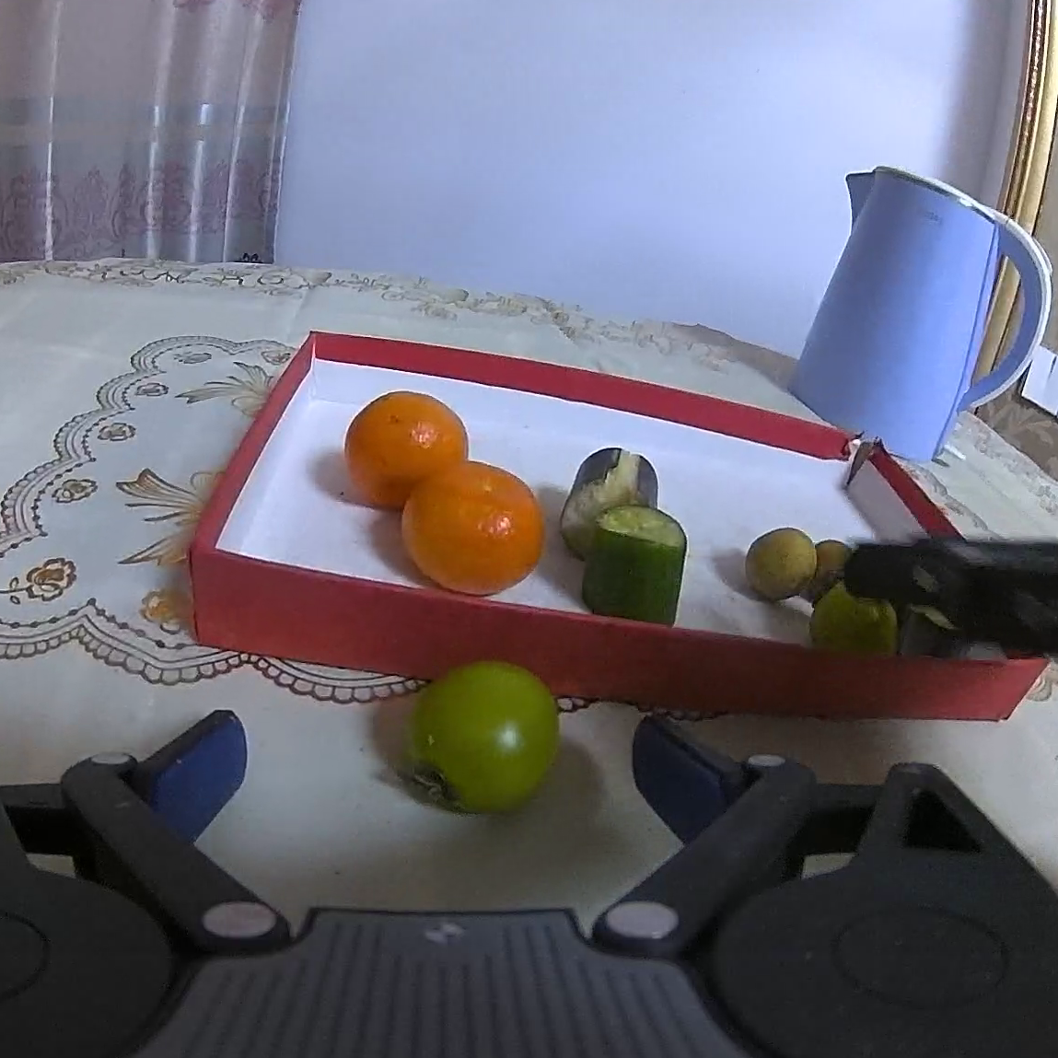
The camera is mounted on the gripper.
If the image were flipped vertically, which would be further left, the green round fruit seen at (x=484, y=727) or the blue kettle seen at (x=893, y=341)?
the green round fruit
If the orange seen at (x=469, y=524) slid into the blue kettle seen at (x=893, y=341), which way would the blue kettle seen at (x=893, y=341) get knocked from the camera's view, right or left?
right
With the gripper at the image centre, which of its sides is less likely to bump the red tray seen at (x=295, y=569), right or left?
right
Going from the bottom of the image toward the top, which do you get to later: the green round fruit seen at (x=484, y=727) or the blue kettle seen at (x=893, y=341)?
the blue kettle
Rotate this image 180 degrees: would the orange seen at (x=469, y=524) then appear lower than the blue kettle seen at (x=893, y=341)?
no
